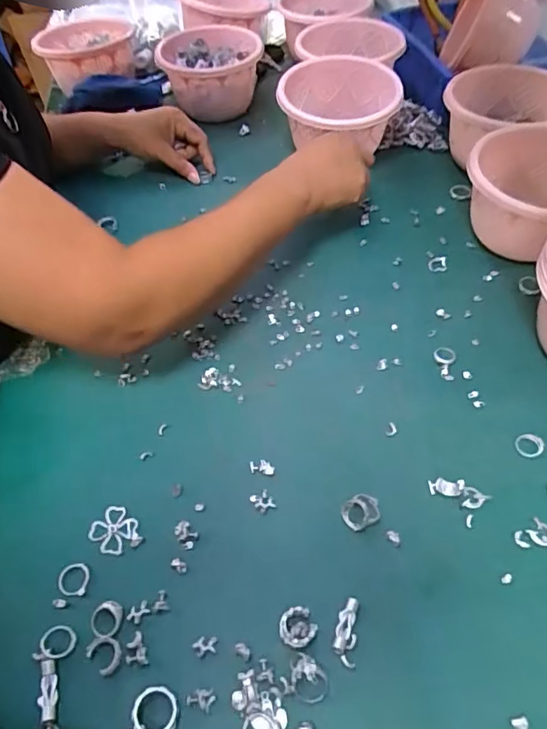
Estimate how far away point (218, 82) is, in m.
0.70
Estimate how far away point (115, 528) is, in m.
0.40
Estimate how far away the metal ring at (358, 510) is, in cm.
39.1
